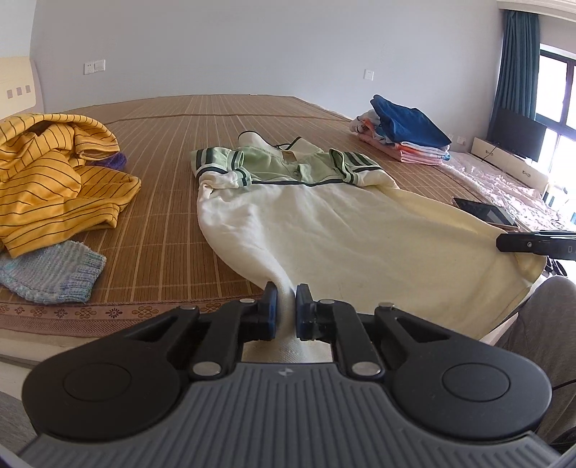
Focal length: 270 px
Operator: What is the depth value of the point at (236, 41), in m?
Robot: 1.515
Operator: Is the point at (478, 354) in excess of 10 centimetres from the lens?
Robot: no
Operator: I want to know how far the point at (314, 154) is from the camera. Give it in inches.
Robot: 20.6
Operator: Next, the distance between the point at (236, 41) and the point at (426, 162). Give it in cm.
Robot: 157.9
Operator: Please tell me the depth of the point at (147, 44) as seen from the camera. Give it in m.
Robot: 1.331
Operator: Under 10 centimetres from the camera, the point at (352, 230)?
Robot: no
